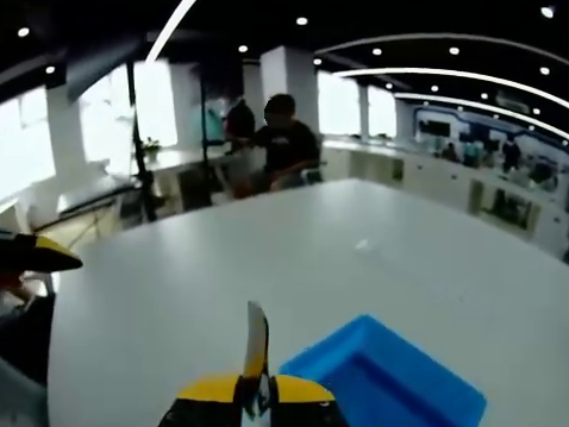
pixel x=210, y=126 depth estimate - 5.9 ft
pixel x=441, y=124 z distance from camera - 13.6 ft
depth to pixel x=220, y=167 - 7.4 ft
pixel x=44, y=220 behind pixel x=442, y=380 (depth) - 8.1 ft
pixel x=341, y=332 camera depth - 0.7 ft
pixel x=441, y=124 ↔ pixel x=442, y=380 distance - 17.7 ft
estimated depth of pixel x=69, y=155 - 9.0 ft
